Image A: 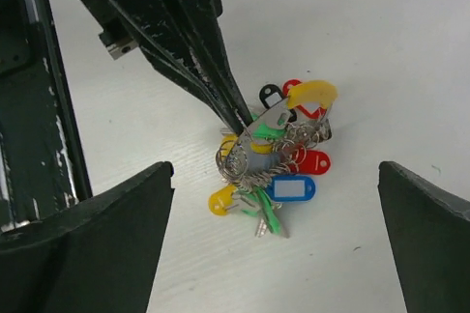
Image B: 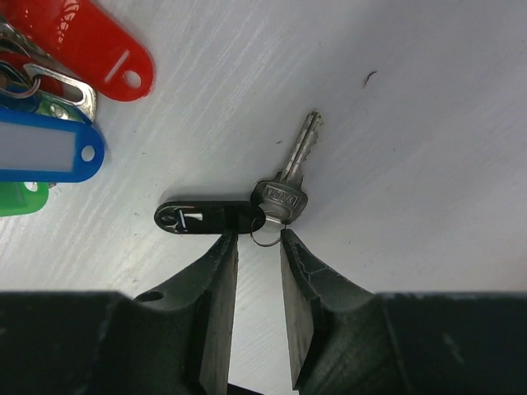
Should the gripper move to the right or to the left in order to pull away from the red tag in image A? Left
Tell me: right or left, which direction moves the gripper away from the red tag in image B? Right
